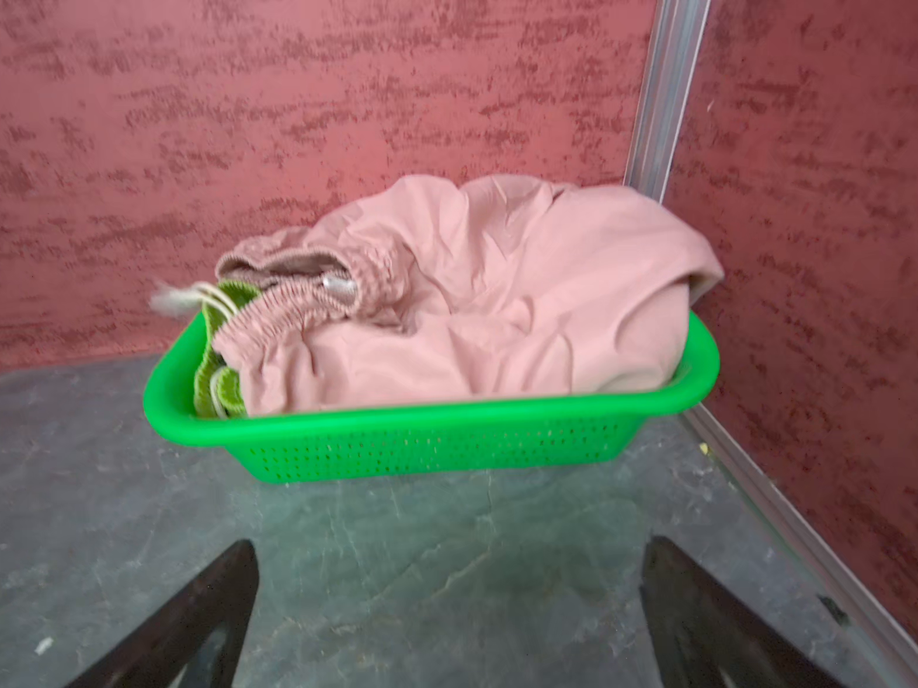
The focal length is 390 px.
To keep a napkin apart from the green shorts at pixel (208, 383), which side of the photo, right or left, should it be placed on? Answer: right
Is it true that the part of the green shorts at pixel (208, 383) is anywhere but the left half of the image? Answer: no
